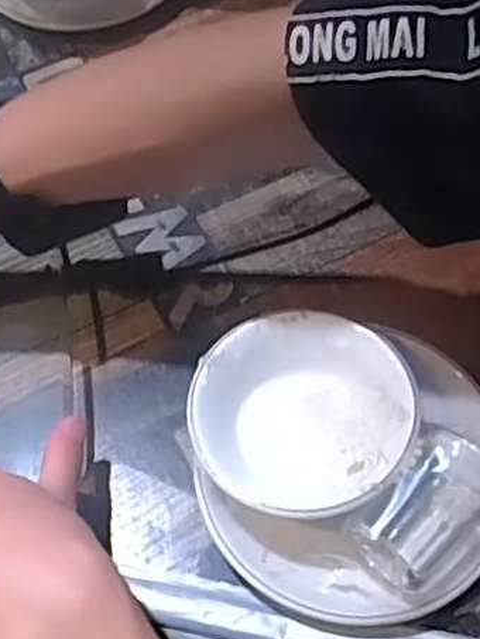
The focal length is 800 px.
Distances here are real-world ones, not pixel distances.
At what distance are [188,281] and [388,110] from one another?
0.213 metres

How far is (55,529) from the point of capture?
1.012 feet

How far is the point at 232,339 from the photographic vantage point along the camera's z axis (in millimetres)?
422

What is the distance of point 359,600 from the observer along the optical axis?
0.383m

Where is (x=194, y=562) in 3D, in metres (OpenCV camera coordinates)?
(-0.024, 0.125, 0.408)

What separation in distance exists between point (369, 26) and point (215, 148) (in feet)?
0.280

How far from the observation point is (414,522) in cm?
39.0

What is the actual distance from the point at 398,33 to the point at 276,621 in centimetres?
27.1

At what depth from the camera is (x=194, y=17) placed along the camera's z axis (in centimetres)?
63.3

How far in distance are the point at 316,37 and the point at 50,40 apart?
1.206 feet

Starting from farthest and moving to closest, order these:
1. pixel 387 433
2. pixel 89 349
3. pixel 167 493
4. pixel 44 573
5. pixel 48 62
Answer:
pixel 48 62
pixel 89 349
pixel 167 493
pixel 387 433
pixel 44 573

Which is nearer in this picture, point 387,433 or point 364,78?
point 364,78

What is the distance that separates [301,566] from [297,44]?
0.243 metres

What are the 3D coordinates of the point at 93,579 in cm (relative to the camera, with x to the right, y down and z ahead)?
(-5.4, 9.6, 29.2)

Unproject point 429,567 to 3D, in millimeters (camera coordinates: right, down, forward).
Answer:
(91, 119, 383)

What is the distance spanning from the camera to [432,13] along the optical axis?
299mm

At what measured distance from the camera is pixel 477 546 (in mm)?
387

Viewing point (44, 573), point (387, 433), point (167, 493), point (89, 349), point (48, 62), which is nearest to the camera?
point (44, 573)

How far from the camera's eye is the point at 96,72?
365 mm

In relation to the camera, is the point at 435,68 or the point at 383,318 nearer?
the point at 435,68

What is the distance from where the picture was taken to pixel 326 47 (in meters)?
0.310

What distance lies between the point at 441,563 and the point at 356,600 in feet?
0.145

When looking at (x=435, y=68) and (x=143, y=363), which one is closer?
(x=435, y=68)
